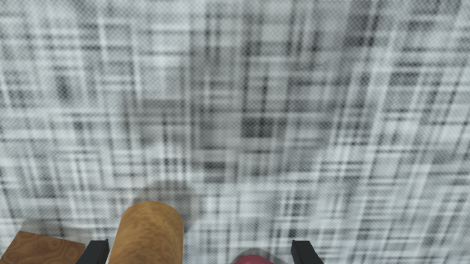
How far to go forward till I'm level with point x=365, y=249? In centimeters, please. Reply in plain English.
The fingertips would draw level with point x=365, y=249 after a forward move of 5.6 cm.
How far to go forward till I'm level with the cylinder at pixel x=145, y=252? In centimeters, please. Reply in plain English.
The fingertips would draw level with the cylinder at pixel x=145, y=252 after a forward move of 1.6 cm.
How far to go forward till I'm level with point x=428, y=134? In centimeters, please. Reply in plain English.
The fingertips would draw level with point x=428, y=134 after a forward move of 5.6 cm.
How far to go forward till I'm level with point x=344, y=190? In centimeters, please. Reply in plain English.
The fingertips would draw level with point x=344, y=190 after a forward move of 5.6 cm.
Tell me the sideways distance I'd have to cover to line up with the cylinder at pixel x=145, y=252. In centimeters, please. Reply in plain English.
The left/right displacement of the cylinder at pixel x=145, y=252 relative to the tool tip is 2.5 cm left.
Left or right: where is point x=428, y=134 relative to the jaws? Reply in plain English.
The lateral correction needed for point x=428, y=134 is to the right.
